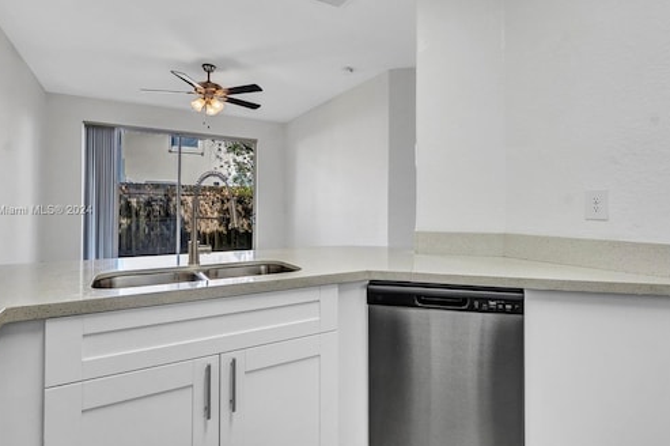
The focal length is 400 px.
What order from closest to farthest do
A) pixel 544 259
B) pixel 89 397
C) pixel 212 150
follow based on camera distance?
pixel 89 397, pixel 544 259, pixel 212 150

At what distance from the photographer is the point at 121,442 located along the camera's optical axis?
116 cm

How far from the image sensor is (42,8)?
2.98 meters

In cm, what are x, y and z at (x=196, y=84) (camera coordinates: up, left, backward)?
(131, 130, -384)

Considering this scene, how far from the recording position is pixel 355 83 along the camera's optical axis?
4.59m

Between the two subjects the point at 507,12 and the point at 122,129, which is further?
the point at 122,129

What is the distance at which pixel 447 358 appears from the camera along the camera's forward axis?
4.89ft

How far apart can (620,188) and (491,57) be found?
37.7 inches

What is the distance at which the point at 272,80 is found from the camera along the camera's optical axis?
456 centimetres

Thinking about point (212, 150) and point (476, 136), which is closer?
point (476, 136)

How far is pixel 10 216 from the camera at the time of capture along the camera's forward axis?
3.67 m

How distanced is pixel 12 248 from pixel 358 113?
3593mm

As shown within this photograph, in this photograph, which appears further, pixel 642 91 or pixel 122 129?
pixel 122 129

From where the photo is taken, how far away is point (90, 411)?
1.12m

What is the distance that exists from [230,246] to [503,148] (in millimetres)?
5249

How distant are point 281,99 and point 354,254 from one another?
374 cm

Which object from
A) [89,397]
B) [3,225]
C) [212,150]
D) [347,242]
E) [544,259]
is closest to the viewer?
[89,397]

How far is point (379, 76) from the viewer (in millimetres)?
4232

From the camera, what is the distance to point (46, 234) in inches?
204

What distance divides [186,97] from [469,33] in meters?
4.12

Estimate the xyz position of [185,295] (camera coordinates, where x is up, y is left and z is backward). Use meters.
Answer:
(-0.21, 0.44, -1.21)

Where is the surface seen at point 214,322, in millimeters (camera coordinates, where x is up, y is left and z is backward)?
(-310, 373, -1283)

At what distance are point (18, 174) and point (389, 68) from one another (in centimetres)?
368
